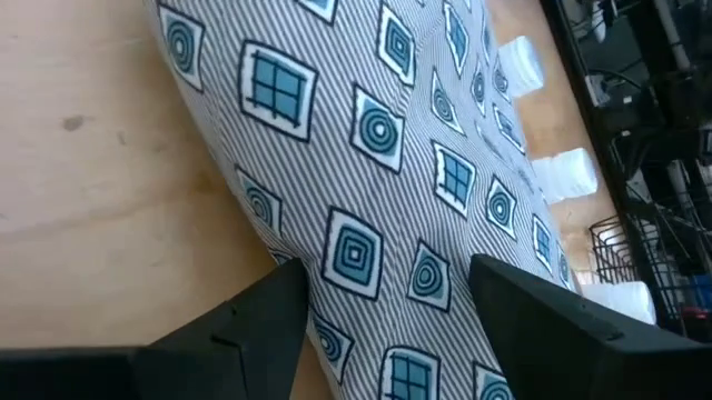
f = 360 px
Taking 2.6 inches as the threshold, is point 273,265 beyond it from the camera? Yes
Taking 8 inches as the threshold, is point 575,226 beyond it from the camera? Yes
Taking 8 inches as the threshold, is point 9,239 beyond it from the camera? No
Taking 10 inches as the threshold, is point 665,297 beyond it from the camera? Yes
Taking 13 inches as the threshold, is point 628,189 beyond it from the camera? Yes
Taking 1 inch as the threshold, is point 33,261 beyond it from the camera? Yes
quick q: point 140,99 under 10 inches from the cam? Yes
